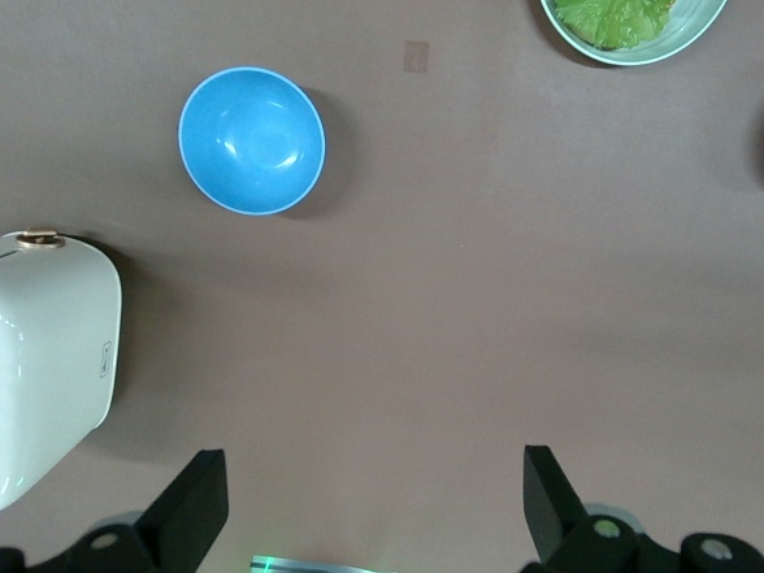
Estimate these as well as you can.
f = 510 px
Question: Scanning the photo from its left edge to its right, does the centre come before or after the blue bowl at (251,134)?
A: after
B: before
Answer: A: after

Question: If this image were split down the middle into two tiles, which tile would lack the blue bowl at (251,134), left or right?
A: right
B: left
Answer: A: right

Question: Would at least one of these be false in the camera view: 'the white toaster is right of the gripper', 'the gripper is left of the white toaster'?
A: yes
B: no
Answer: A: yes

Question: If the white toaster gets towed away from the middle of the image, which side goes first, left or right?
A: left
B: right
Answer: A: left

